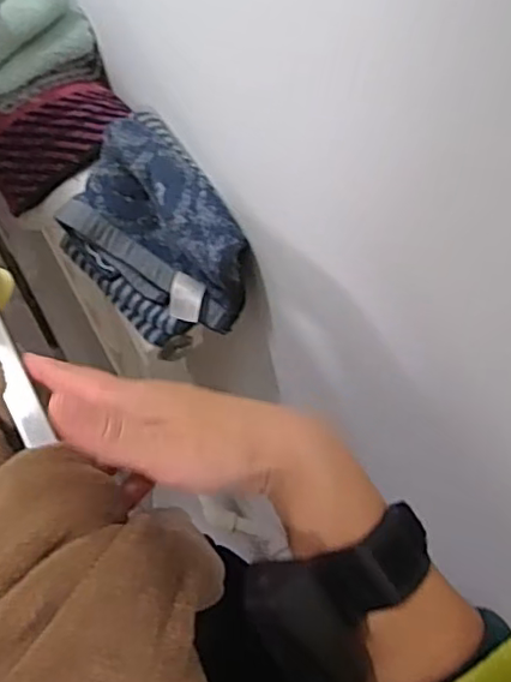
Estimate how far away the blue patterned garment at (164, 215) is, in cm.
65.2
